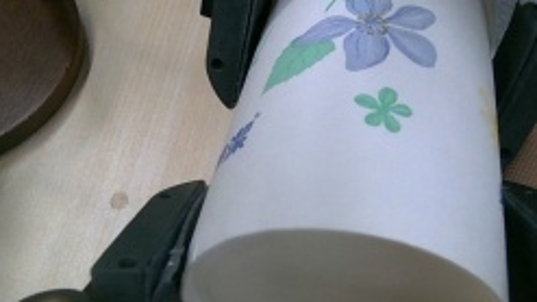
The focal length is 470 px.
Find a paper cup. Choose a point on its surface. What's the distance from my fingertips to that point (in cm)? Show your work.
Where the fingertips would meet: pixel (343, 209), depth: about 11.2 cm
Paper cup: pixel (346, 290), depth: about 6.3 cm
Ahead = object depth - fingertip depth = 6.3 - 11.2 = -4.9 cm
Right of the fingertips: about -0.4 cm
Down from the fingertips: about 0.8 cm
Straight-line distance = sqrt(ahead^2 + right^2 + down^2) = sqrt((-4.9)^2 + (-0.4)^2 + 0.8^2) = 5.0 cm
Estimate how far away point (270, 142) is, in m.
0.07
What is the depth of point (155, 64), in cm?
19.0
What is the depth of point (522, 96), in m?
0.10
